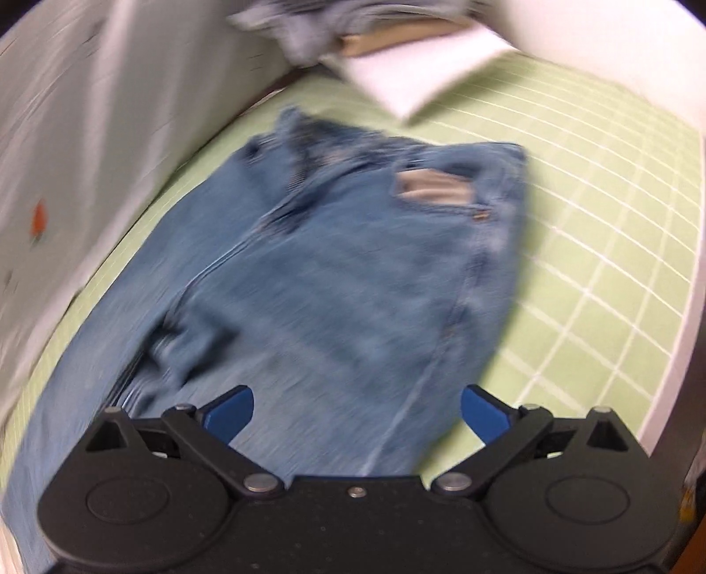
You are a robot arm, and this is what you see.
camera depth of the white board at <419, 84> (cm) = 30.1
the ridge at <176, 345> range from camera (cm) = 22.4
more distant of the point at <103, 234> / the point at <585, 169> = point at <103, 234>
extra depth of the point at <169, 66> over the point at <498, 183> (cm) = 11.9
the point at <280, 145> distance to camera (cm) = 32.0
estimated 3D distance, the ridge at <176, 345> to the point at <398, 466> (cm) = 18.4
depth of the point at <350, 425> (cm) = 18.5
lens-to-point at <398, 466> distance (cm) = 16.7
